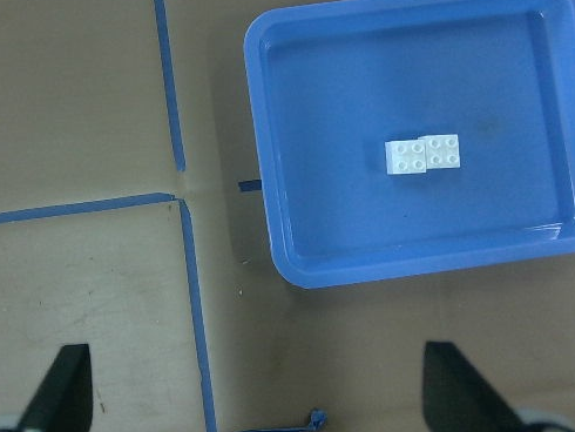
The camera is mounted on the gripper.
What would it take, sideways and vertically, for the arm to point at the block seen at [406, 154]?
Right: 16.8cm; up: 1.8cm
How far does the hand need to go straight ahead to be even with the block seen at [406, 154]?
36.3cm
